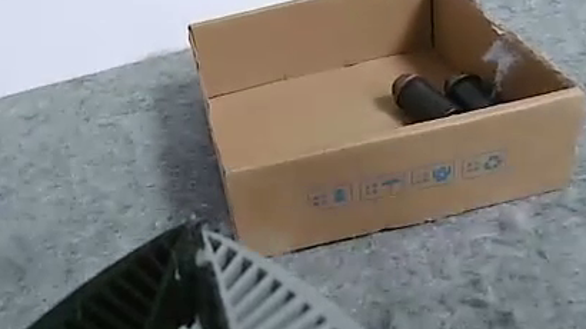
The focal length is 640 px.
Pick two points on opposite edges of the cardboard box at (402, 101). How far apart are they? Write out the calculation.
True span ≈ 17.2 cm
Edge pixels: (215, 144), (552, 67)
Span in the image = √((552 - 215)² + (144 - 67)²) = 346 px
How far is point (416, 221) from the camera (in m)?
0.286
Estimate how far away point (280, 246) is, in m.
0.283
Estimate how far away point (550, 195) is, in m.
0.288
